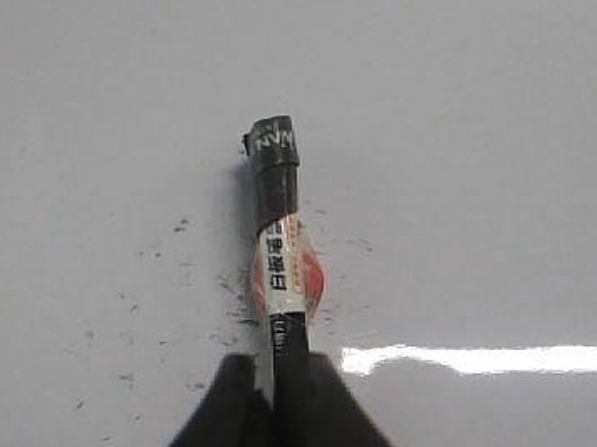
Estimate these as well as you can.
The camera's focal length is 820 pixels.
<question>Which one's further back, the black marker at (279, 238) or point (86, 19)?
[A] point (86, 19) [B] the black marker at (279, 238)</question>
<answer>A</answer>
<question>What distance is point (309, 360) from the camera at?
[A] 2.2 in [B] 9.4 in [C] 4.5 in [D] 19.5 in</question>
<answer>C</answer>
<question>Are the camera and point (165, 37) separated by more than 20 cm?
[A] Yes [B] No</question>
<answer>A</answer>
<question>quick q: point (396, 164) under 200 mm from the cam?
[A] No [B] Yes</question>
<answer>A</answer>
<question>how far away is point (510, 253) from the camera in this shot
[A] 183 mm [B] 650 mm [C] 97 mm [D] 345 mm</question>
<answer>D</answer>
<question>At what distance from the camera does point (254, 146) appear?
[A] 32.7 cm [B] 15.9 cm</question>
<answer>A</answer>
